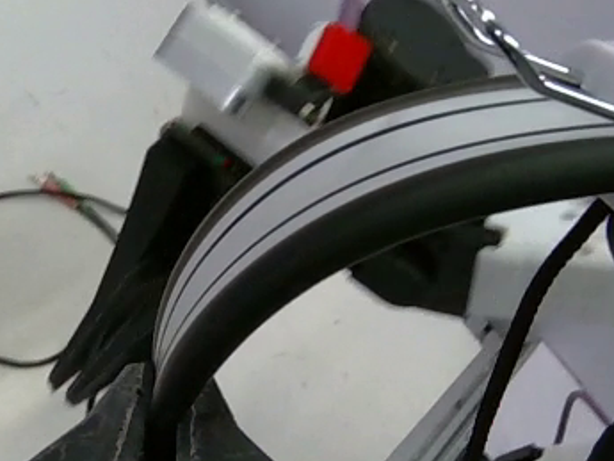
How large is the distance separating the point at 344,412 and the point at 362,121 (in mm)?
587

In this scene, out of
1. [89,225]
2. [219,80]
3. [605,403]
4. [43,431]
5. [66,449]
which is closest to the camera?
[66,449]

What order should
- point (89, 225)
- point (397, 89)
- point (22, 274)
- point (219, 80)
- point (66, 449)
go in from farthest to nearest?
point (89, 225), point (22, 274), point (397, 89), point (219, 80), point (66, 449)

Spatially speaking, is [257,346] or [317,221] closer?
[317,221]

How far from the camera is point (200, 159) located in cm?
29.4

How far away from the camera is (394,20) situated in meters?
0.319

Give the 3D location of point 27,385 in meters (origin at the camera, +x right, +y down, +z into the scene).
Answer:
(-0.215, 0.119, 0.507)

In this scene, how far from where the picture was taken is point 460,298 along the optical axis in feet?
1.253

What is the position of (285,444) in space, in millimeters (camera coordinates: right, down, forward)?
(-19, 191, 614)

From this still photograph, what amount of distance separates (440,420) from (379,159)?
671 mm

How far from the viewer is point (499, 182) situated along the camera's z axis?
0.095 meters

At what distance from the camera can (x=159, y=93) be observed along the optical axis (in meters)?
0.720

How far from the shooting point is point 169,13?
78.3cm

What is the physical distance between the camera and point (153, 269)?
1.022 feet

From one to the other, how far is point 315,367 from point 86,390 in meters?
0.380

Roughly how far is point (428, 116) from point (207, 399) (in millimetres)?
57

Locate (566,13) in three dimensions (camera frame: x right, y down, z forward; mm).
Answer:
(232, -195, 700)

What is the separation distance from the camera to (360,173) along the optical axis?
0.336 feet

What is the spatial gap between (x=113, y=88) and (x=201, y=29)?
469 mm

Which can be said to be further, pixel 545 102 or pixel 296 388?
pixel 296 388

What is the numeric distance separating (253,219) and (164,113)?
62.7cm

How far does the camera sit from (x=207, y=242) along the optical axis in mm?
119

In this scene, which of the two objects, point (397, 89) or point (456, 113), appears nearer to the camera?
point (456, 113)
